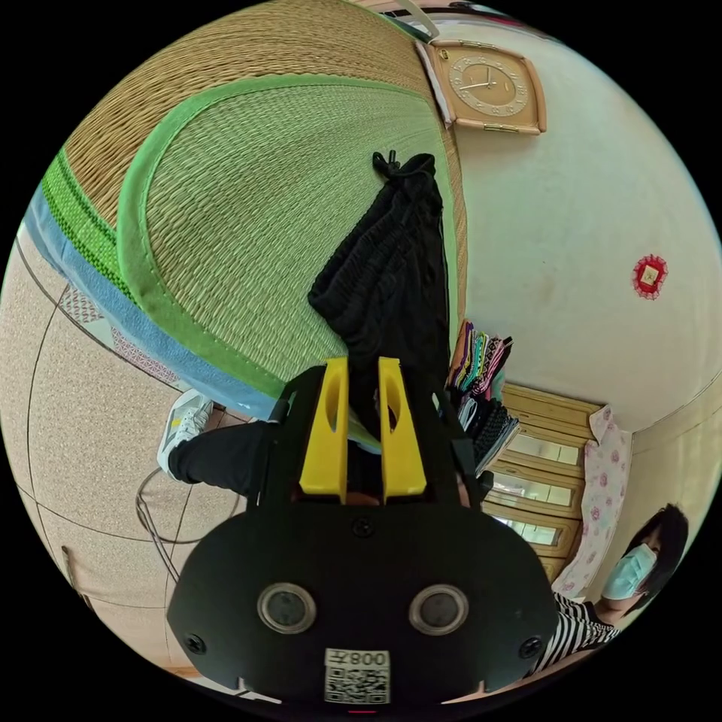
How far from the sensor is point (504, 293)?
3.376 feet

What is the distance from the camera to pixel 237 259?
0.309ft

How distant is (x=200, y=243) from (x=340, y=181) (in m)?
0.134

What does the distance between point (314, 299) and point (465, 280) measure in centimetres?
115.4

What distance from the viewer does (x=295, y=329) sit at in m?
0.144

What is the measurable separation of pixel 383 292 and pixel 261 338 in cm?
12.0

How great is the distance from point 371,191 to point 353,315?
5.96 inches

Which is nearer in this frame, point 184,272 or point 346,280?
point 184,272

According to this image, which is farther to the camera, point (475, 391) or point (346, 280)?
point (475, 391)

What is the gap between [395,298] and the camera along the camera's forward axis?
0.721 ft

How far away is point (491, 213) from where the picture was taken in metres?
0.687

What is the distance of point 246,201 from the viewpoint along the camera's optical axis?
0.278 feet

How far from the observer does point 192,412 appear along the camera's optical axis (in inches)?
18.45

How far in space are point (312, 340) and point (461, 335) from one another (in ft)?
4.177

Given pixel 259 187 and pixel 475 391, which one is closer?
pixel 259 187

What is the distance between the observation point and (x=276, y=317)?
0.128 metres

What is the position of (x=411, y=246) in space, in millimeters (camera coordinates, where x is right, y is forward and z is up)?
(61, 241, 154)

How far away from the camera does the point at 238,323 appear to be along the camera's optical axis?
0.106 meters

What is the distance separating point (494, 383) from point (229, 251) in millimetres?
1704

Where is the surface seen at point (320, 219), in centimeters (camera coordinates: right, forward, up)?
(-3.3, 13.7, 11.2)

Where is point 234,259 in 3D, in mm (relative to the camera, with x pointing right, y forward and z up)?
(-69, 93, 58)

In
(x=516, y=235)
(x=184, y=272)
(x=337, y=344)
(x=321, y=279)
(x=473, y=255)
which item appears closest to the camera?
(x=184, y=272)

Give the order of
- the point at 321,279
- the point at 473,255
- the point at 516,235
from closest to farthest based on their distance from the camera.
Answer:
the point at 321,279
the point at 516,235
the point at 473,255
